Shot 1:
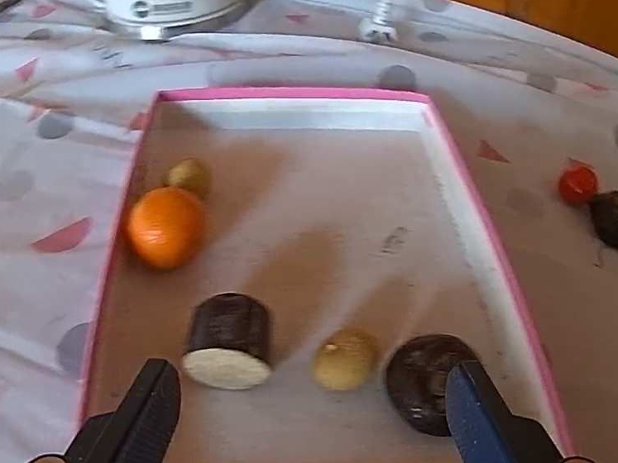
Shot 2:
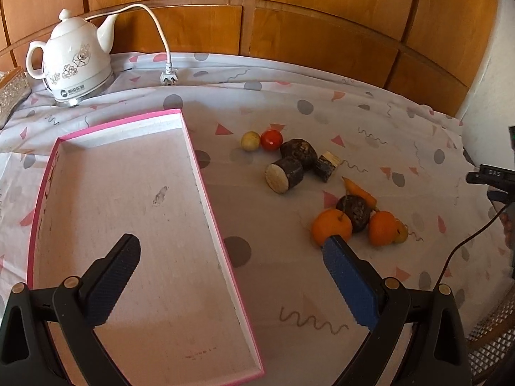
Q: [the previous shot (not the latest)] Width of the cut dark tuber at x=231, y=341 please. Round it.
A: 3 cm
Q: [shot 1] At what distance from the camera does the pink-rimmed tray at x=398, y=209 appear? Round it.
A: 30 cm
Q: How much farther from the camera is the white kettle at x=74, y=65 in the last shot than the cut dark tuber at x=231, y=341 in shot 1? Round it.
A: 10 cm
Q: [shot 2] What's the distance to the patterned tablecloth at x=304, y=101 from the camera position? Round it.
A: 36 cm
